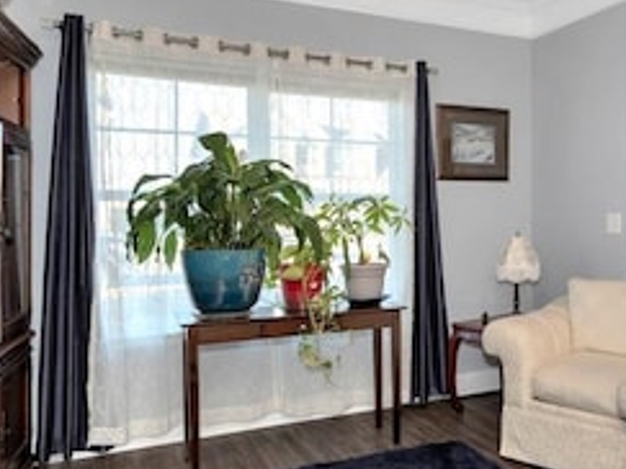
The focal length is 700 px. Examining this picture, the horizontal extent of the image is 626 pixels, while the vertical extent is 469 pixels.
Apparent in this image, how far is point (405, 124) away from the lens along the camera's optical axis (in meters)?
4.24

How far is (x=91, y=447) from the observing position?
3.76m

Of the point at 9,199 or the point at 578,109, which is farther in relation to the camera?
the point at 578,109

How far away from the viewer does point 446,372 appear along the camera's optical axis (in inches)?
169

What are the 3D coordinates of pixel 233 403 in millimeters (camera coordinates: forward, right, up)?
(4035, -387, -920)

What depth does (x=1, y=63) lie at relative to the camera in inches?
142

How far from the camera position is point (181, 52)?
3848 millimetres

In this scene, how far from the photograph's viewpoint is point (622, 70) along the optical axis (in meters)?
3.81

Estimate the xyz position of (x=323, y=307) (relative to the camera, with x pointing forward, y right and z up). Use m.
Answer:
(3.49, 0.08, -0.36)

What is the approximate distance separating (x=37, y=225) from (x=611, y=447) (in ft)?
9.46

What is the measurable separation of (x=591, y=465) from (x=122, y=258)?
8.10 ft

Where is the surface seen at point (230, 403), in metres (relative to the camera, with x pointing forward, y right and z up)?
(4.03, -0.40, -0.92)

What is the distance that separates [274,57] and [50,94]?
1.11 metres

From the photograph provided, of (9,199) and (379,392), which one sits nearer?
(9,199)

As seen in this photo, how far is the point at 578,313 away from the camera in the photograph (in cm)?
342

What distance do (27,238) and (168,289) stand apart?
70 centimetres

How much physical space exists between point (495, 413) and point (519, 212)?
1374 mm

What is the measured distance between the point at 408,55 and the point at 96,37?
5.70 feet

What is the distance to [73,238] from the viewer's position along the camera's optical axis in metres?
3.68

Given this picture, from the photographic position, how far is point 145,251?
3.44 meters

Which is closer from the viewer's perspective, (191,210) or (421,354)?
(191,210)
